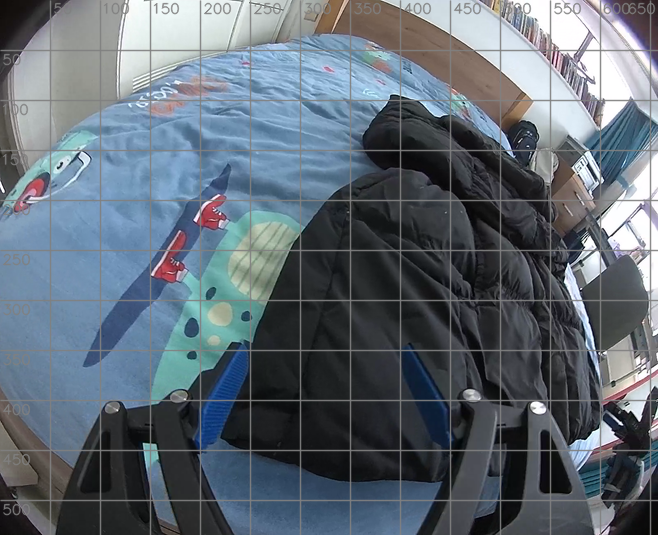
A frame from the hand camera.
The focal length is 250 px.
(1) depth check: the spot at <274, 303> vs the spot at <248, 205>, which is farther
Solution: The spot at <248, 205>.
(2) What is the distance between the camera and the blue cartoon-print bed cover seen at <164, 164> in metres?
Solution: 0.230 meters.
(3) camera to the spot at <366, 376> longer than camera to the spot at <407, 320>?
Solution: No.
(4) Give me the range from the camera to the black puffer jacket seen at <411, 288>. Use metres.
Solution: 0.173 meters.
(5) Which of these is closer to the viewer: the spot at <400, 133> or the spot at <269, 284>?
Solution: The spot at <269, 284>.
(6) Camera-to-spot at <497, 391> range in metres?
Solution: 0.154 meters.
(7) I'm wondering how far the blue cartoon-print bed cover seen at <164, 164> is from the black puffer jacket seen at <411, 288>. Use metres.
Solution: 0.292 meters.
